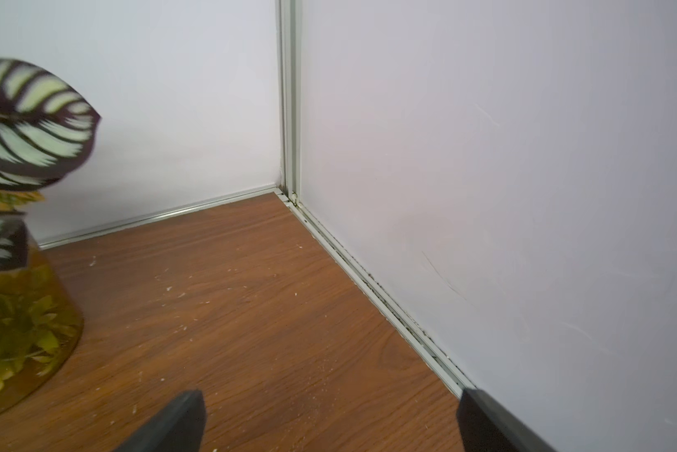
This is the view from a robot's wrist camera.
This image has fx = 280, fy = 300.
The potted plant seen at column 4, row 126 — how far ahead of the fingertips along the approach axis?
Approx. 4.2 in.

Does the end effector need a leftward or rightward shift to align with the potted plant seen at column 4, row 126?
I'm going with left.

